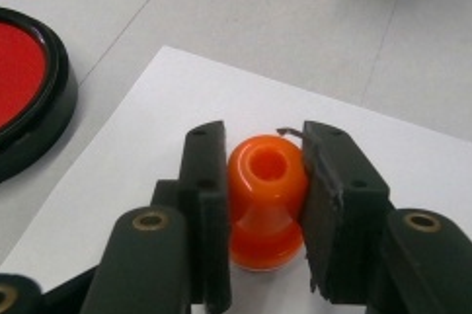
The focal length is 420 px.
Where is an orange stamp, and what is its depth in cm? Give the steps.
Pixel: (268, 201)
Edge pixels: (268, 135), (268, 270)
Apparent span = 270 - 135 = 135 px
True span ≈ 3.3 cm
Distance = focal length · true span / apparent span = 420 · 3.3 / 135 = 10.3 cm
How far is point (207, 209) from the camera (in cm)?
7.6
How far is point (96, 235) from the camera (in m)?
0.117
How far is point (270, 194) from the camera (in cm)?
9.4
